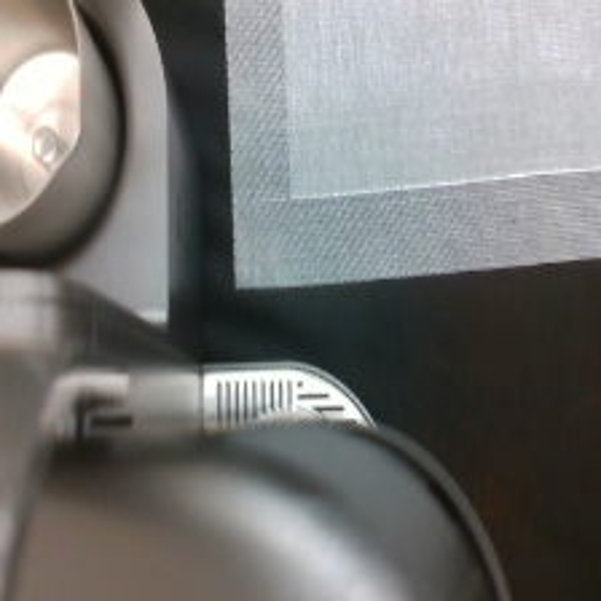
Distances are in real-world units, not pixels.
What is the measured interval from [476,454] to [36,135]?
0.997 feet

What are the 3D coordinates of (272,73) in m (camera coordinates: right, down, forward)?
(-0.027, -0.108, 0.469)

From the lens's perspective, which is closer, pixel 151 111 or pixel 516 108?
pixel 151 111

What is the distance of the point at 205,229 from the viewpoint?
45.6 centimetres

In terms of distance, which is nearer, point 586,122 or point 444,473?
point 444,473

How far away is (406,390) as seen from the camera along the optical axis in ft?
1.480

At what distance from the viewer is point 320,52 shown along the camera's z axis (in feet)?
1.545

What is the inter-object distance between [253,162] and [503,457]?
0.219 m

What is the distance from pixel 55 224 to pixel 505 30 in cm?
32.6

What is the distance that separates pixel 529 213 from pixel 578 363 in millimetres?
76

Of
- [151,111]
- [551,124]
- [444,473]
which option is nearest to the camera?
[151,111]

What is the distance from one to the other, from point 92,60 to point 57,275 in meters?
0.070

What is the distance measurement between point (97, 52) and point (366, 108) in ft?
0.676

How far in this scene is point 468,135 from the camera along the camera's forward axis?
1.534ft

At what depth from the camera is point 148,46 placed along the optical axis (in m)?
0.328

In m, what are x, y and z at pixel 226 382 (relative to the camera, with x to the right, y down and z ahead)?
(-0.054, 0.035, 0.427)

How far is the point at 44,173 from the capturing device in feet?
1.174

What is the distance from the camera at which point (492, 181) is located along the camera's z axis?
465 mm

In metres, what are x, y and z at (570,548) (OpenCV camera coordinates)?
(0.174, 0.111, 0.446)

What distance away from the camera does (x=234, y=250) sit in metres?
0.456

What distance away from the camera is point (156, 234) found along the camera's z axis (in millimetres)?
320

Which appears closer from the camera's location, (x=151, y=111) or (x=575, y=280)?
(x=151, y=111)

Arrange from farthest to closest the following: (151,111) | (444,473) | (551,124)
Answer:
(551,124), (444,473), (151,111)
